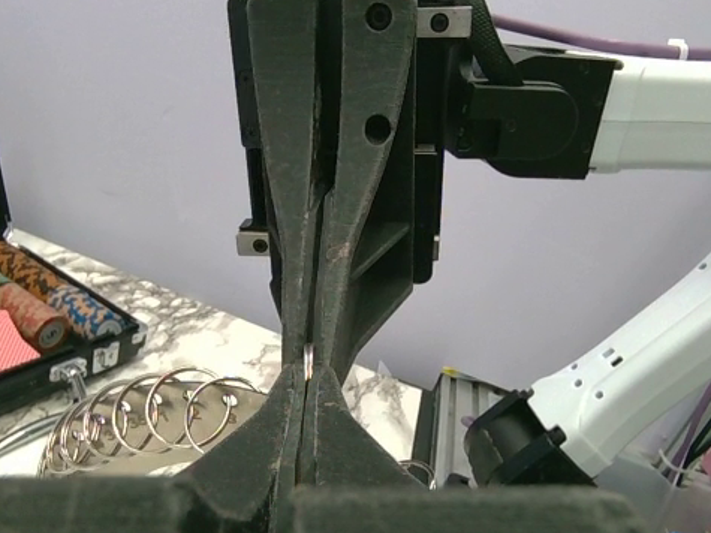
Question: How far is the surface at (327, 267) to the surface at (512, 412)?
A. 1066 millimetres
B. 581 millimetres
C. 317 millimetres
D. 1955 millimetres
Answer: C

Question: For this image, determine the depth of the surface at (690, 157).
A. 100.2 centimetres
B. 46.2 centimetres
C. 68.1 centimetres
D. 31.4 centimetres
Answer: D

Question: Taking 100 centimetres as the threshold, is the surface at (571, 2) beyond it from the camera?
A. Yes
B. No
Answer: B

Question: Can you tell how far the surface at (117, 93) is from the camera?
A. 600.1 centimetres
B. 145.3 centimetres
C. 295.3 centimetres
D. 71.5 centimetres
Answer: D

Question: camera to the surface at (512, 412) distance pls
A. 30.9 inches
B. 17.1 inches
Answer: B

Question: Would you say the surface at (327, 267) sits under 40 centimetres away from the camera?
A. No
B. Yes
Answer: B

